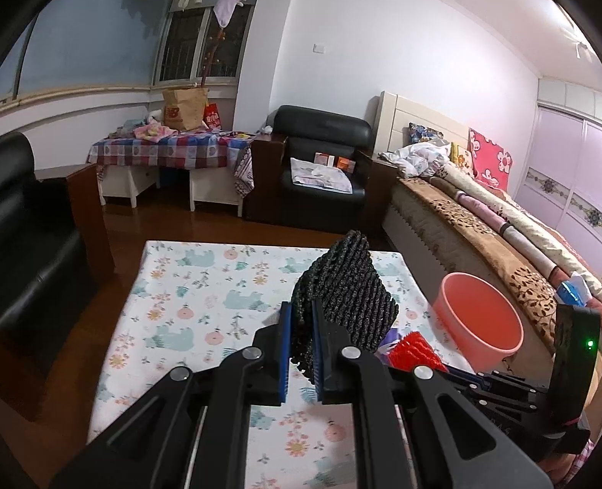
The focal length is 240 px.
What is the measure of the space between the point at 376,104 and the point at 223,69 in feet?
4.656

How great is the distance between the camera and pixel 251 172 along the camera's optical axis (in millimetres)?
1327

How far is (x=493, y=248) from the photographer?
2.171 feet

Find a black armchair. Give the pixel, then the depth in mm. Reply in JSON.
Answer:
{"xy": [323, 163], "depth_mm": 1617}

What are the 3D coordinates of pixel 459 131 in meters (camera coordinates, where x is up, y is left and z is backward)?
(1.099, -1.531, -1.702)

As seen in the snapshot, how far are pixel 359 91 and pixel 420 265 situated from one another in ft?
5.091

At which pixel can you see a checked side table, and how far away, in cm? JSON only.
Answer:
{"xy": [166, 152], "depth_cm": 124.1}

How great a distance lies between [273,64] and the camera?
1479 millimetres

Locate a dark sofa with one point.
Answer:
(28,240)

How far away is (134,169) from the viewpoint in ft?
4.401

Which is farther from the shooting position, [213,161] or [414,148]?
[414,148]

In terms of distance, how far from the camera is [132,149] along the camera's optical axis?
119.4cm

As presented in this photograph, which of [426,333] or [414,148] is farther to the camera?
[414,148]

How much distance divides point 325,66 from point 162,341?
213.4 cm

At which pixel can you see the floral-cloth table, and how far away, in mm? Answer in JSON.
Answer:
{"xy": [193, 301], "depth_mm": 305}

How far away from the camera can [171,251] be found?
374mm

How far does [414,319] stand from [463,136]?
7.534ft

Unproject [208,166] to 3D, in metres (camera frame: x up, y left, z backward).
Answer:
(0.486, 0.573, -1.326)

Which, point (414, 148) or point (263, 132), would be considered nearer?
point (414, 148)

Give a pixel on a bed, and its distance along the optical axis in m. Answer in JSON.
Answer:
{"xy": [492, 225], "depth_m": 0.841}

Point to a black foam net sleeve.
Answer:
(338,286)

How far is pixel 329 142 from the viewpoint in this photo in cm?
171.1

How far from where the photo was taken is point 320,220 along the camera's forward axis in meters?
1.496
